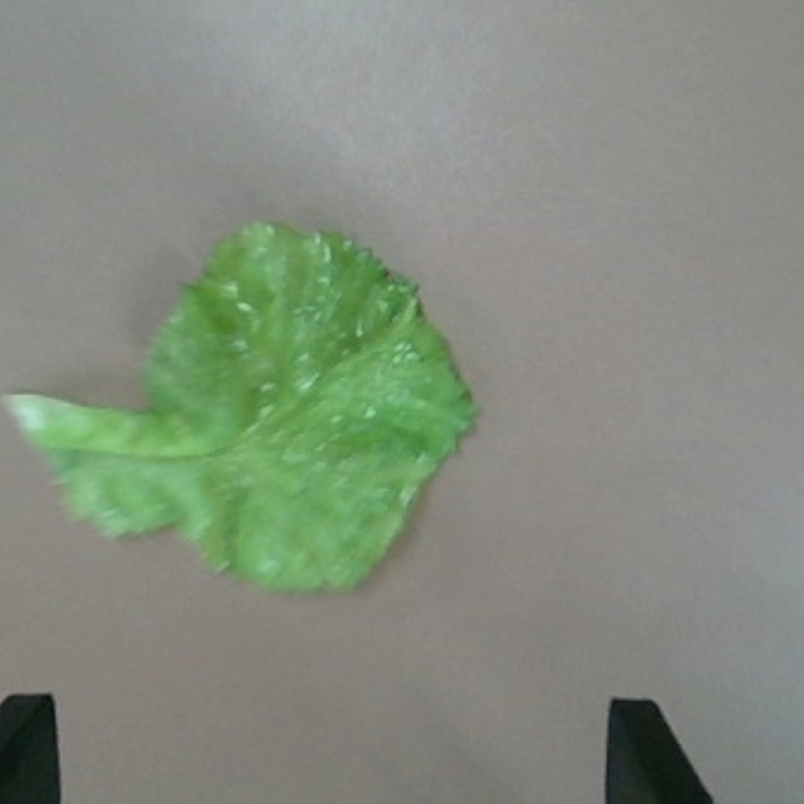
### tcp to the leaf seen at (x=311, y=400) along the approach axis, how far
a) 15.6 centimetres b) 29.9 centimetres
a)

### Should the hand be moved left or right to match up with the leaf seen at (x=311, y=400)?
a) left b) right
a)

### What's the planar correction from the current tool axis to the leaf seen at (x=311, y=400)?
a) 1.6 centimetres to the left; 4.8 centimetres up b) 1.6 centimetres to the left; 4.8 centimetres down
a)

